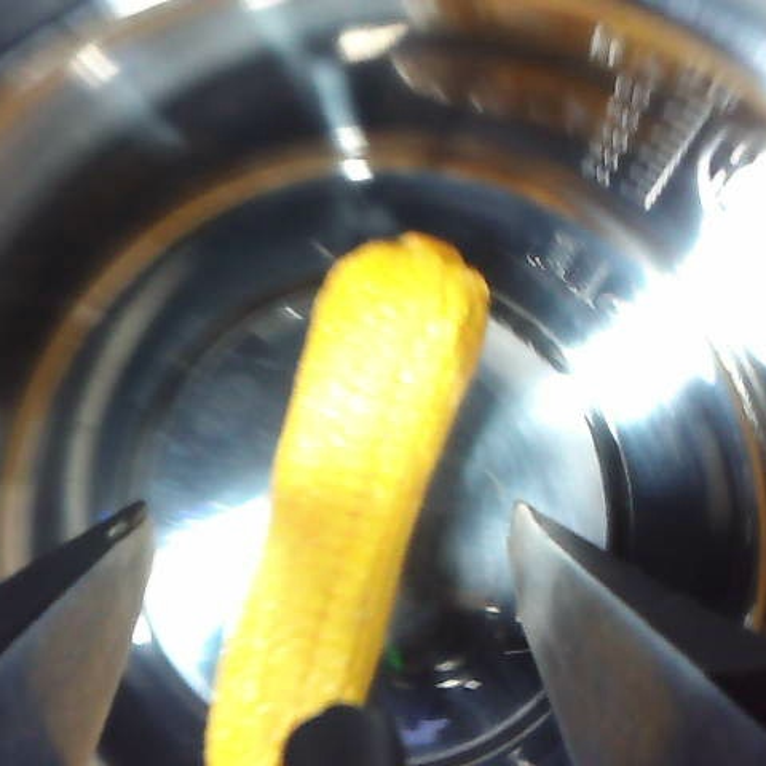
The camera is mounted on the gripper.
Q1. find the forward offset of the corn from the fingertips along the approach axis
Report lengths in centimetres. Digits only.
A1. 1

